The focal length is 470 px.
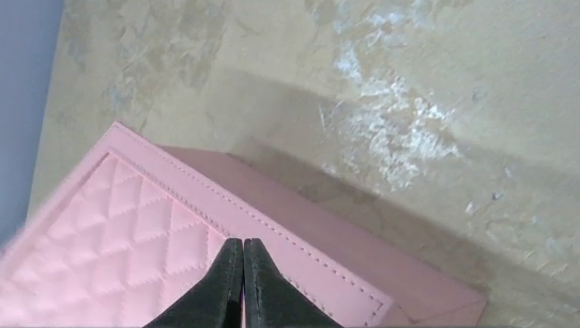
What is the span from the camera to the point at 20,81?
2.312 ft

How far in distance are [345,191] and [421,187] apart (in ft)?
0.17

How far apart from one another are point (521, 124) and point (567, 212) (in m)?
0.05

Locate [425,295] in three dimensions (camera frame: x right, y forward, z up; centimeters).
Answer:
(6.2, 21.6, -6.1)

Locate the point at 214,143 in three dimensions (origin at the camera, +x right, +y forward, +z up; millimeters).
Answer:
(-65, 396, 17)

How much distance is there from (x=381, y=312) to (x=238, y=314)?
0.09m

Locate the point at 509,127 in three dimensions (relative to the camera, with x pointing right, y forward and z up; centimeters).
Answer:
(10.7, 23.9, 1.7)

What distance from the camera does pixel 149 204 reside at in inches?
10.00

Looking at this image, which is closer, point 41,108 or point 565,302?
point 565,302

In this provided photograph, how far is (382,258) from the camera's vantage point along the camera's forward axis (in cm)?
25.1

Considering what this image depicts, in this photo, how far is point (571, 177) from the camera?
0.22 metres

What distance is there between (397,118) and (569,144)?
0.09 m

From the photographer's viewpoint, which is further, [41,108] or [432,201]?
[41,108]

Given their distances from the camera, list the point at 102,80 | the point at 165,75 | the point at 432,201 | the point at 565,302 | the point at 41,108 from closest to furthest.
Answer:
the point at 565,302
the point at 432,201
the point at 165,75
the point at 102,80
the point at 41,108

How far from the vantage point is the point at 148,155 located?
0.28 meters

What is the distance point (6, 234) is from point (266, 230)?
0.75 metres

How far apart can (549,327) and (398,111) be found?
5.31 inches

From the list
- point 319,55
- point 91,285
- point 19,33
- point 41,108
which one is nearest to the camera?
point 91,285

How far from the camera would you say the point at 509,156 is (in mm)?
238

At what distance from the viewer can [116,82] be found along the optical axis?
1.733 feet

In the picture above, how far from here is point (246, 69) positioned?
0.38m

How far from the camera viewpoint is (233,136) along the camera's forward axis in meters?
0.38

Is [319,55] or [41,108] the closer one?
[319,55]
